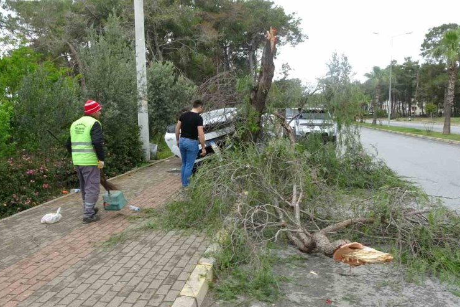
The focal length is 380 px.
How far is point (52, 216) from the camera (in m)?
5.594
